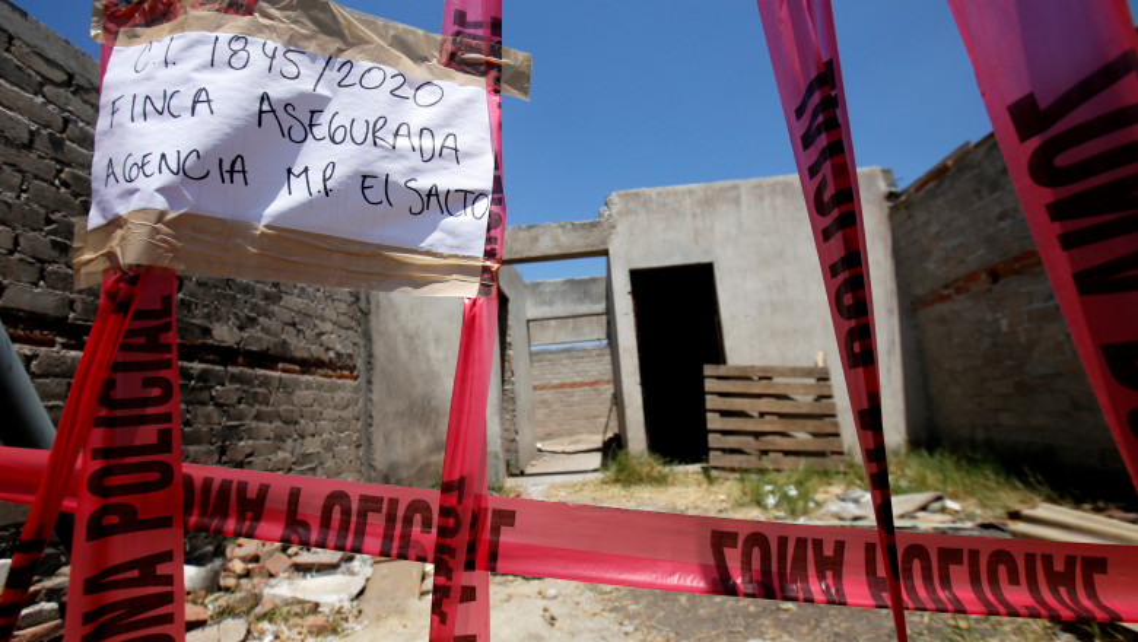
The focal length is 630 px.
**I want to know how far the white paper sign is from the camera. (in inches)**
17.4

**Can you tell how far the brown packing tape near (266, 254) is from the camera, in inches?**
17.2

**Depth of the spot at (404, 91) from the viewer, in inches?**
18.3

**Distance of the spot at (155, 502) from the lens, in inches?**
17.2

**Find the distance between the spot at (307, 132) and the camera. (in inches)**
17.6

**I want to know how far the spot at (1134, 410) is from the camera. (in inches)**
14.1

